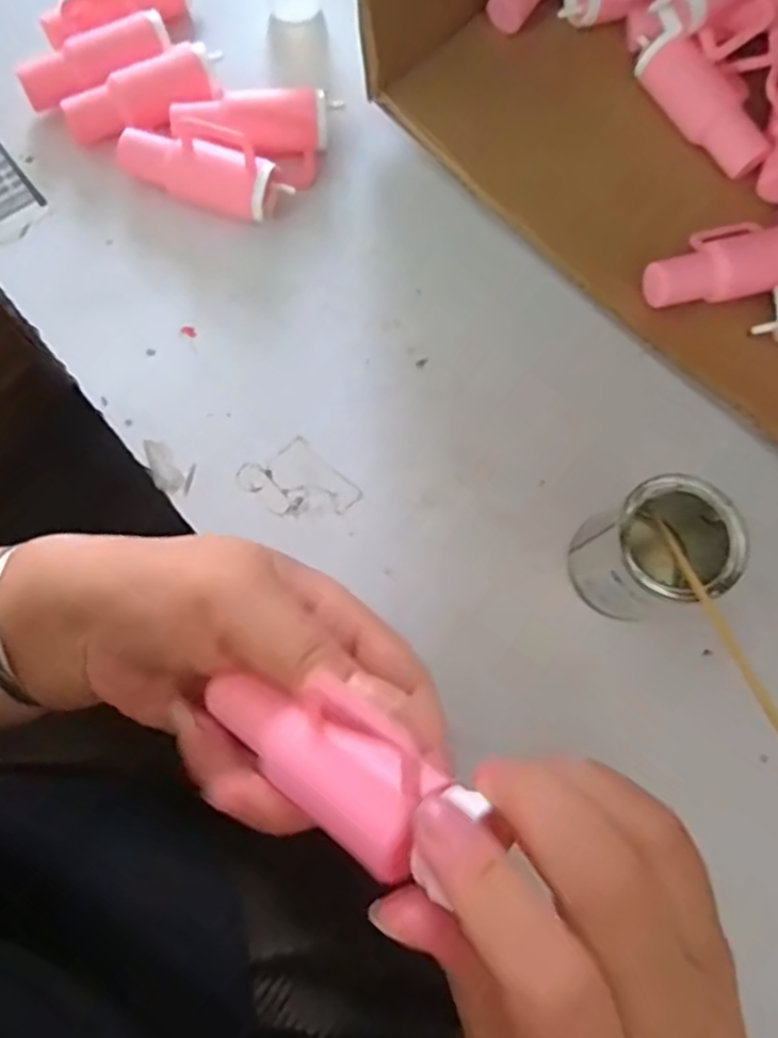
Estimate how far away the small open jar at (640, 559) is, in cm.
31.0
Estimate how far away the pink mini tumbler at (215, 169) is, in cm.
36.3
